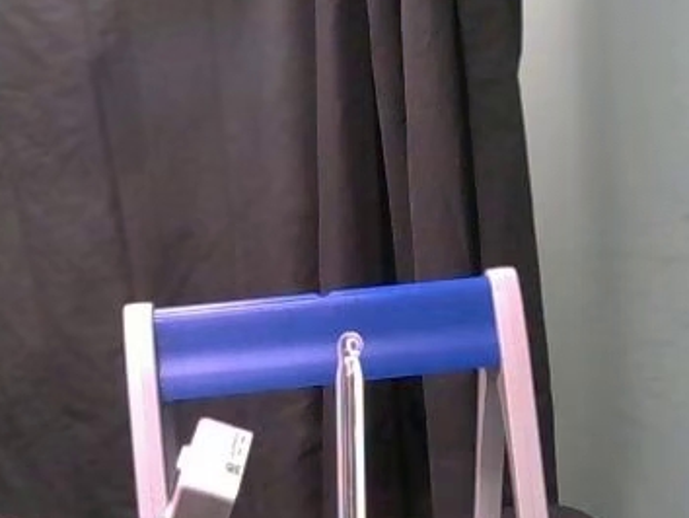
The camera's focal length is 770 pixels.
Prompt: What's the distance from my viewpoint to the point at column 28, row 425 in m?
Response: 1.31 metres.

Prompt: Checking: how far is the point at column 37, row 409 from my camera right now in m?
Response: 1.31 metres, roughly.

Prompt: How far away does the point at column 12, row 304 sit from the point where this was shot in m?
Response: Approximately 1.30 metres.

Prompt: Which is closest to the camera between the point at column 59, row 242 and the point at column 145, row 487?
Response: The point at column 145, row 487, by the look of it.

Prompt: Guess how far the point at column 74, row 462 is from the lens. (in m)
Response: 1.31 metres from the camera.

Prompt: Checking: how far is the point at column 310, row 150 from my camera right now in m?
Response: Maybe 1.17 metres.

